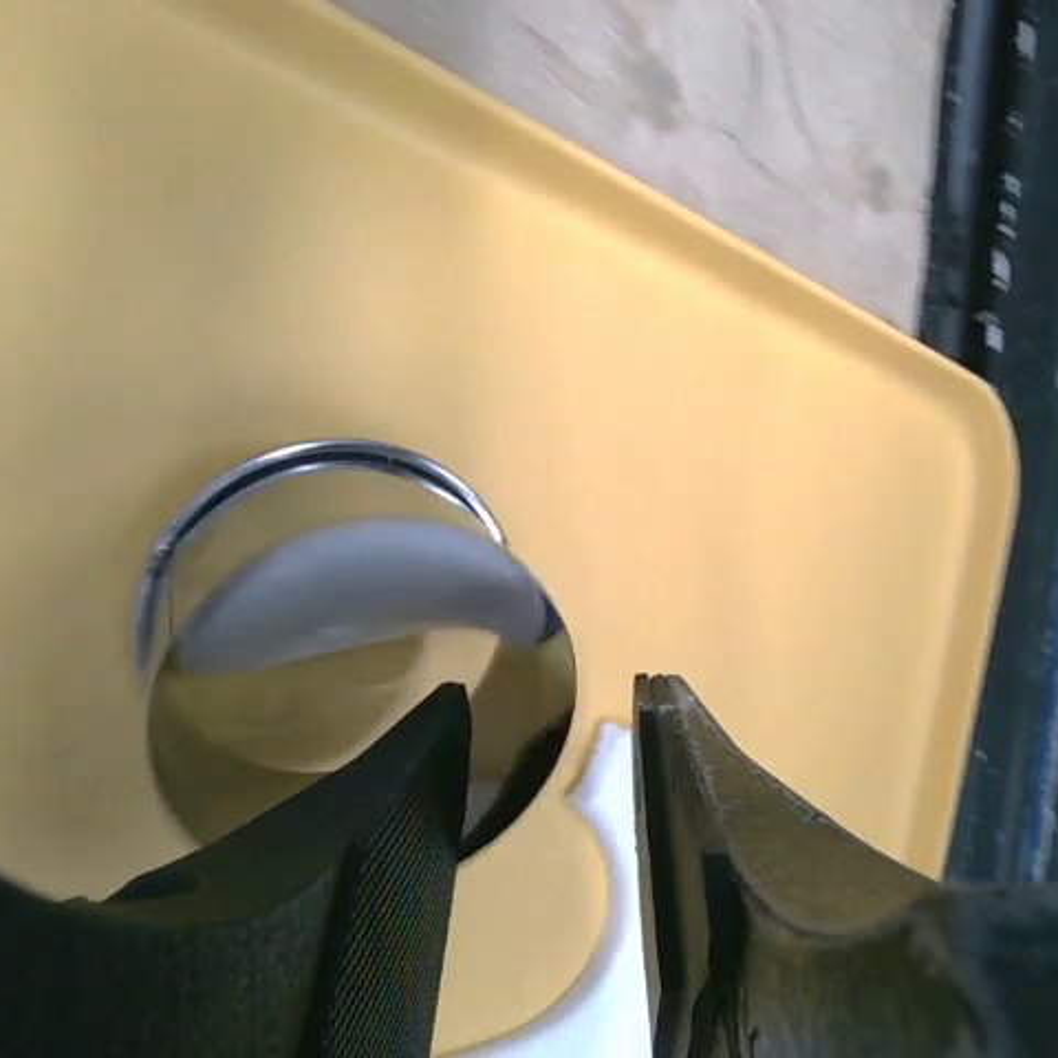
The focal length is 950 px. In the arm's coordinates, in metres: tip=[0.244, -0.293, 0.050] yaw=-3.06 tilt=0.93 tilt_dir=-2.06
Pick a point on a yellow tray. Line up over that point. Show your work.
Yellow tray: at (95, 243)
Going straight down, the gripper lands at: (537, 682)
Error right in the picture: about -0.058 m
Error up in the picture: about 0.067 m
Picture right, in the arm's axes = (cos(yaw), sin(yaw)) = (cos(-3.06), sin(-3.06)) = (-0.997, -0.082)
Picture up, in the arm's axes = (-sin(yaw), cos(yaw)) = (0.082, -0.997)
Move = error right * picture right + error up * picture up = -0.058 * (-0.997, -0.082) + 0.067 * (0.082, -0.997) = (0.063, -0.062) m
New position = tip + move = (0.244, -0.293) + (0.063, -0.062) = (0.307, -0.355) m
Length of the move = sqrt(0.063^2 + (-0.062)^2) = 0.088 m
Lined up before the move (within 0.02 m)? 0.088 >= 0.02, so no
